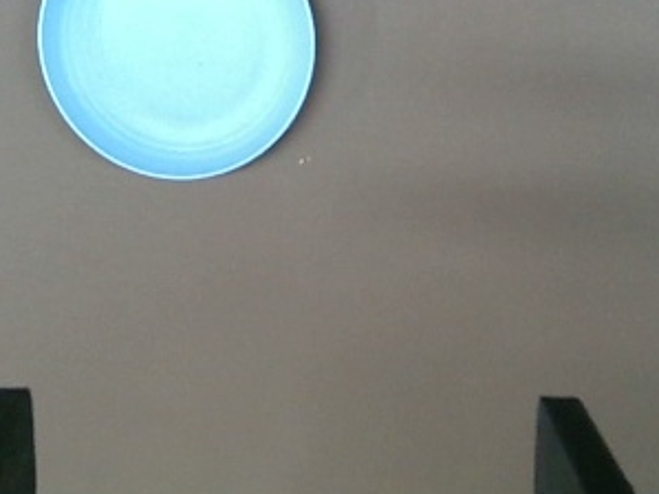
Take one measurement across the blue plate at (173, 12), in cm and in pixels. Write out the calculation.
Physical span ~ 19.7 cm
Opposite edges: (38, 39), (314, 39)
Span in the image = 314 - 38 = 276 px
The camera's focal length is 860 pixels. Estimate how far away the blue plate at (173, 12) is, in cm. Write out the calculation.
Depth = focal length * physical span / span in the image = 860 * 19.7 / 276 = 61.4 cm
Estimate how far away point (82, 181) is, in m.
0.656
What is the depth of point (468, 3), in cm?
62.3
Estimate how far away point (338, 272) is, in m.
0.666
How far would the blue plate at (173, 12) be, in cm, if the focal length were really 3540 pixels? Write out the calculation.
Depth = focal length * physical span / span in the image = 3540 * 19.7 / 276 = 252.7 cm
